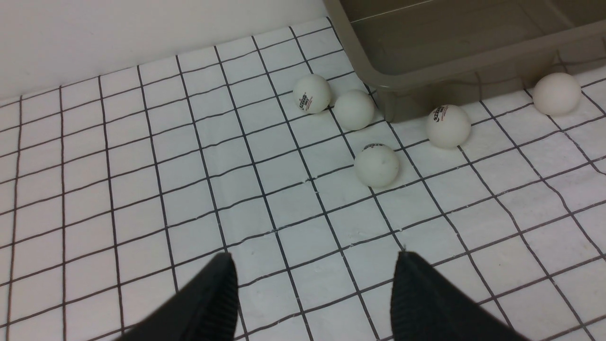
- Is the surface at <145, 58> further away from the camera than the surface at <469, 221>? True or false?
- true
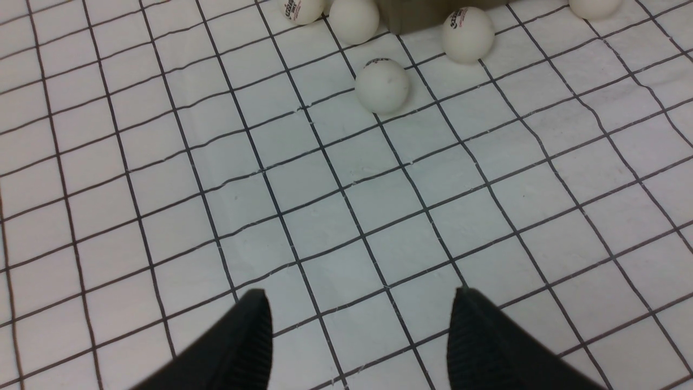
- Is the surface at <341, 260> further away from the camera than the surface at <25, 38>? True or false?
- false
